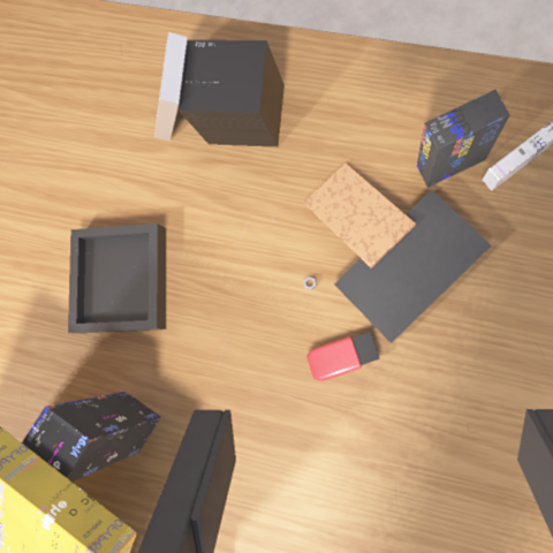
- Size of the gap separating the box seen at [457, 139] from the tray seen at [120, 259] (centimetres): 23.2
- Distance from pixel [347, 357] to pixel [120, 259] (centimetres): 22.2
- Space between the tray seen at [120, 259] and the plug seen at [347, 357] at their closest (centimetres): 13.0
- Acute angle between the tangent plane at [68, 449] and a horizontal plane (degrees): 0
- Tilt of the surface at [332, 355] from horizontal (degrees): 0
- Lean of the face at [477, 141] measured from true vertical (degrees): 0
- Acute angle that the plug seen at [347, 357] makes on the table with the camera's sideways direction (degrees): 18
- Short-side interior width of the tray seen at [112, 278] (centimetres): 6.6
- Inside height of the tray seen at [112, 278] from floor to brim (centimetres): 1.1
